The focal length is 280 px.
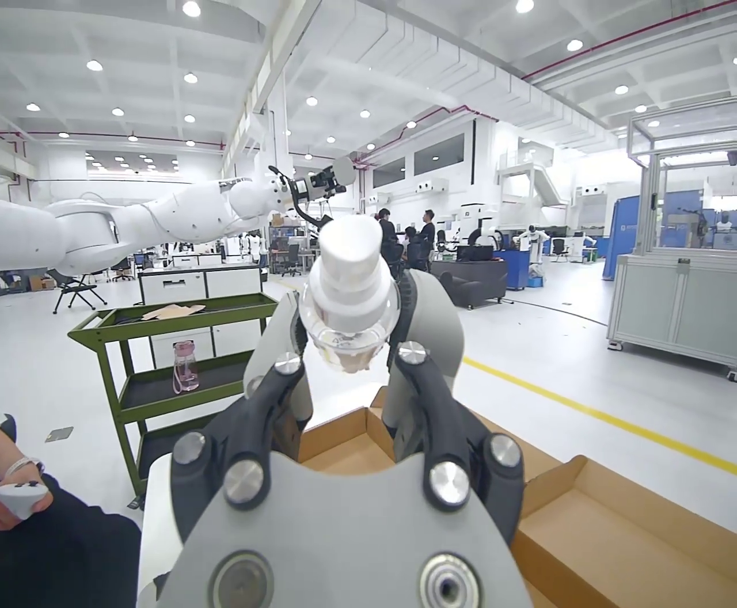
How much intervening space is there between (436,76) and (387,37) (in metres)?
0.914

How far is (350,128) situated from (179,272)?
526.5 centimetres

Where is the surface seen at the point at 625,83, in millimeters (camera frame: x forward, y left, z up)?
(3526, -3928, 3084)

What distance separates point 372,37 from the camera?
278.5cm

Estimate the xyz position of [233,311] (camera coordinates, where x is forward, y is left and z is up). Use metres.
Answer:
(1.063, 0.483, -0.071)

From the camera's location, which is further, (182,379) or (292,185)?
(182,379)

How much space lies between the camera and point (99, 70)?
3.607 m

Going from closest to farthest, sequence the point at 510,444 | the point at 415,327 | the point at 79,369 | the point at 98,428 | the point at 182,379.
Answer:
the point at 510,444, the point at 415,327, the point at 182,379, the point at 98,428, the point at 79,369

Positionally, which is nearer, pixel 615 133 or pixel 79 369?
pixel 79 369

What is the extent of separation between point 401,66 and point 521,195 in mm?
2853

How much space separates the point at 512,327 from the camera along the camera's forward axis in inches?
108.90

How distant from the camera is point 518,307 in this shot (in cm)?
342.4

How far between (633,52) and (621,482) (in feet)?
16.528

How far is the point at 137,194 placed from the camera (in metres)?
6.016

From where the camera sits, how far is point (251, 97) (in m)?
4.207

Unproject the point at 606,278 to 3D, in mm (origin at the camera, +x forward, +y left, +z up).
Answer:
(4227, -4051, 239)

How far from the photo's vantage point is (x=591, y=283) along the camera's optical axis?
4.168 metres

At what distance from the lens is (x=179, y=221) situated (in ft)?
1.684

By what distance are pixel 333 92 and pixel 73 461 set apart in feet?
17.180

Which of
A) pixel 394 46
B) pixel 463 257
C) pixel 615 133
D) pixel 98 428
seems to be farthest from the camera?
pixel 615 133

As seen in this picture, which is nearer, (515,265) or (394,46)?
(394,46)

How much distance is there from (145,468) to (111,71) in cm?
551.7

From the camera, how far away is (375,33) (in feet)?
8.945
